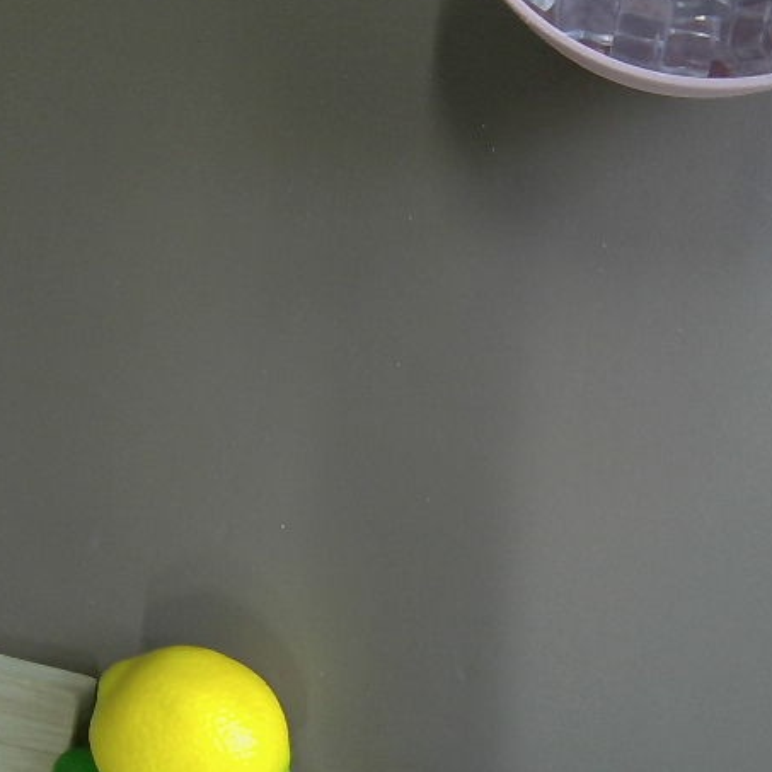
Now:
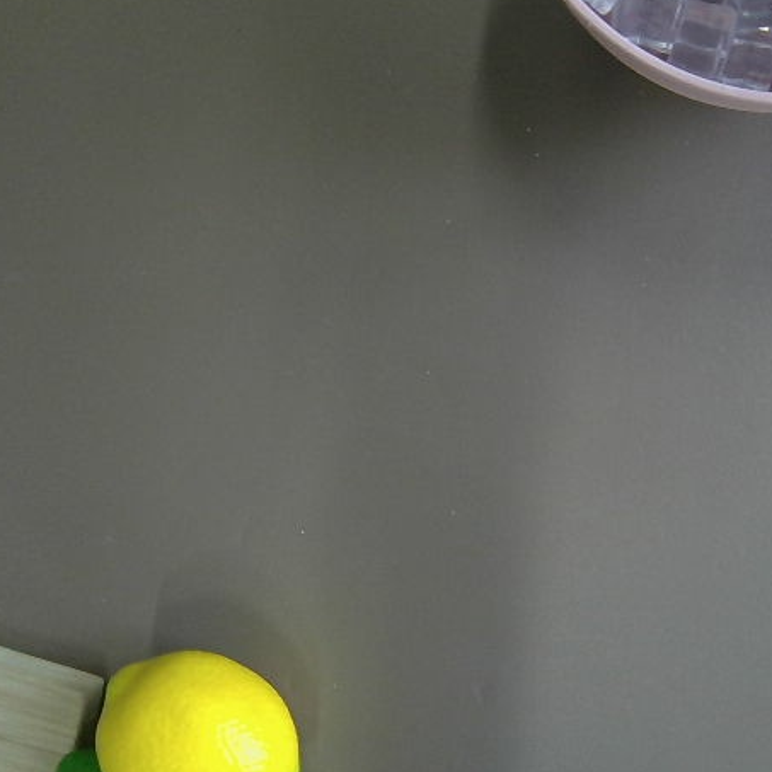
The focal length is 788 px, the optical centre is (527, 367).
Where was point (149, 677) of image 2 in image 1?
[139, 672]
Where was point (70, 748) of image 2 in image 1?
[66, 748]
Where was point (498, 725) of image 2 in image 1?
[482, 703]
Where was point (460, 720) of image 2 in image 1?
[445, 700]
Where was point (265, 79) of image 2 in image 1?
[225, 87]
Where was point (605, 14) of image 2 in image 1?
[546, 10]
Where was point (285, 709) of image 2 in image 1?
[273, 698]
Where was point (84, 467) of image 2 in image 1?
[67, 473]
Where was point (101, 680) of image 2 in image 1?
[93, 680]
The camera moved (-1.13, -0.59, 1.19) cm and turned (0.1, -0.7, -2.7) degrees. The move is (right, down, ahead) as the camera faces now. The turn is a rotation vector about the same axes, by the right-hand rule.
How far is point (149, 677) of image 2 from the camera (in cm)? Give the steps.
In image 1: (139, 672)
Lens distortion: small
Corrected for the turn = (139, 672) rotated by (-0.1, 0.7, 2.7) degrees = (137, 653)
Disparity in y = 653 - 677 = -24 px
Pixels from centre = 653 - 367 = 286 px
Depth = (focal length * move down - pixels from centre * move ahead) / disparity = (788 * (-0.59) - 286 * 1.19) / (-24) = (-464.92 - 340.34) / (-24) = -805.26 / (-24) = 33.6 cm
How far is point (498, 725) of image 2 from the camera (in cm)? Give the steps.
In image 1: (482, 703)
Lens distortion: small
Corrected for the turn = (482, 703) rotated by (-0.1, 0.7, 2.7) degrees = (476, 702)
Disparity in y = 702 - 725 = -23 px
Pixels from centre = 702 - 367 = 335 px
Depth = (focal length * move down - pixels from centre * move ahead) / disparity = (788 * (-0.59) - 335 * 1.19) / (-23) = (-464.92 - 398.65) / (-23) = -863.57 / (-23) = 37.5 cm
